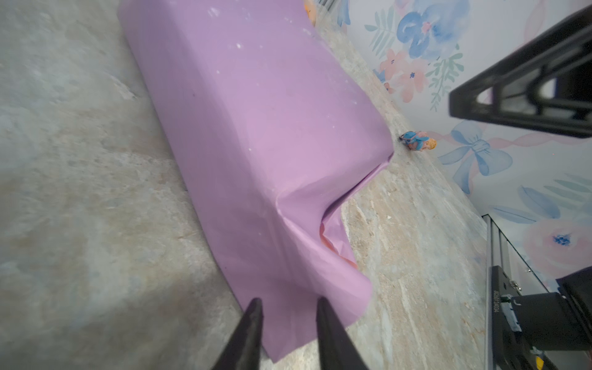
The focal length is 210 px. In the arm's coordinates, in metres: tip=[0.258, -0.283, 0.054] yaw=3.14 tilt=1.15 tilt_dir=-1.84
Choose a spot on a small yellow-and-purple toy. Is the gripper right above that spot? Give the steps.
Small yellow-and-purple toy: pixel (416, 140)
Where the gripper would land: (278, 312)
Offset right in the picture ≈ 0.315 m
Offset up in the picture ≈ 0.303 m
Picture right, in the arm's axes = (cos(yaw), sin(yaw)) = (cos(3.14), sin(3.14)) = (-1.000, 0.002)
Picture up, in the arm's axes = (-sin(yaw), cos(yaw)) = (-0.002, -1.000)
Move = offset right * picture right + offset up * picture up = 0.315 * (-1.000, 0.002) + 0.303 * (-0.002, -1.000) = (-0.316, -0.302) m
Goal = tip + move = (0.258, -0.283) + (-0.316, -0.302) = (-0.058, -0.585) m
Length of the move = sqrt((-0.316)^2 + (-0.302)^2) = 0.437 m
Lined up (within 0.02 m)? 0.437 >= 0.02, so no
